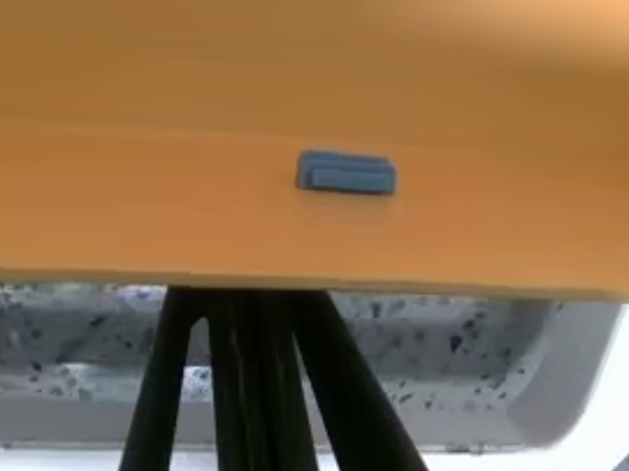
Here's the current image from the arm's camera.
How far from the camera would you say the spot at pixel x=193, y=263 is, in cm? 8.4 centimeters
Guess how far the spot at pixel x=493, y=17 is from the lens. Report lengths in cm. 14.9 centimeters
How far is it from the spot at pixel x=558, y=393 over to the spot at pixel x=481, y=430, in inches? 0.9 inches
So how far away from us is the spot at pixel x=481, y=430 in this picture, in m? 0.179 meters
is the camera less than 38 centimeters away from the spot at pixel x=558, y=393 Yes
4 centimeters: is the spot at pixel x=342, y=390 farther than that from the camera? Yes
